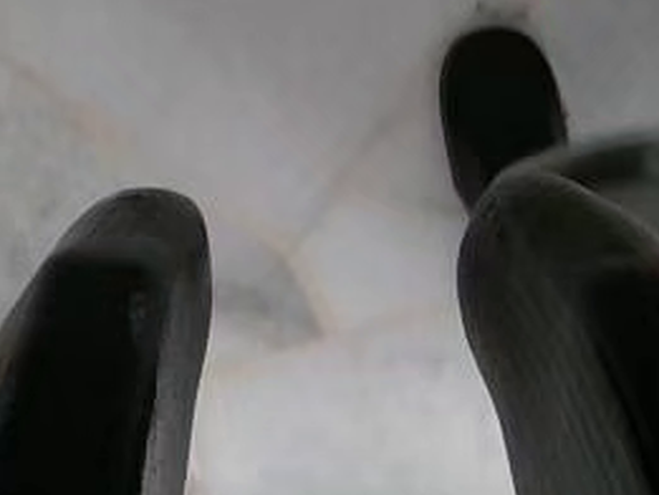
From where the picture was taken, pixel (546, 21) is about 25.0 in away.
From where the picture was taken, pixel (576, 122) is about 25.5 in away.
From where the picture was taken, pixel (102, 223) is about 3.5 in away.
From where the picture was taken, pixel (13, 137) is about 26.3 in away.
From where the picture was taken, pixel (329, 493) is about 27.8 in away.
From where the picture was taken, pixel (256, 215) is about 26.3 in away.
